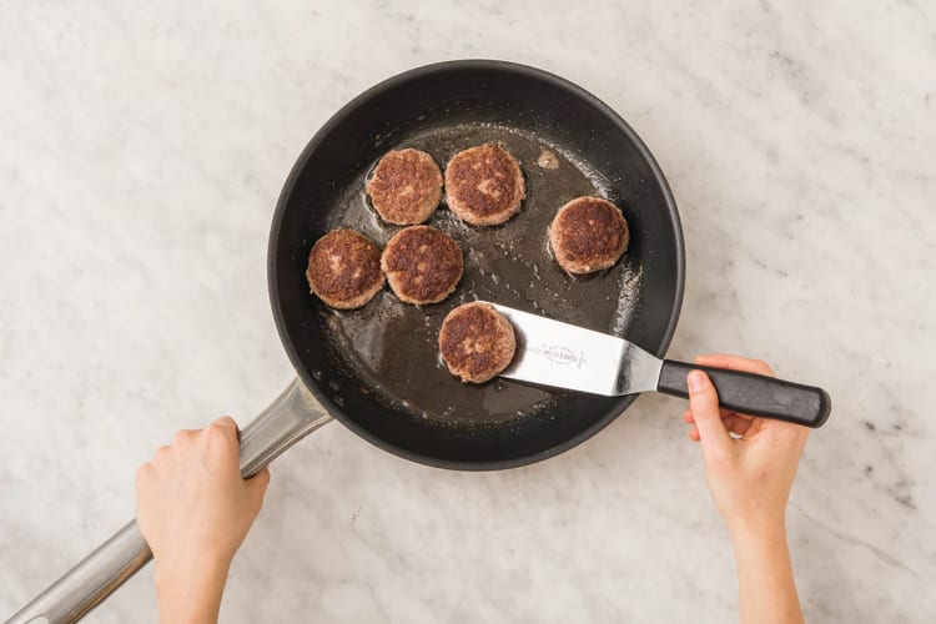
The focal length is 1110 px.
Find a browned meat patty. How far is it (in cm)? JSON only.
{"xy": [422, 265], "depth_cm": 79.8}
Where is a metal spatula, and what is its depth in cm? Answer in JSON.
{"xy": [645, 371], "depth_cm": 73.2}
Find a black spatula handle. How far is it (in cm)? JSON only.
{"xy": [753, 393], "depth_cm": 68.2}
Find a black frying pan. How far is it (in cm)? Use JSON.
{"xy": [497, 263], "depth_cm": 82.3}
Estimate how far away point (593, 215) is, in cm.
79.9
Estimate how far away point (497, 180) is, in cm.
80.9
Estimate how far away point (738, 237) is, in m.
0.83
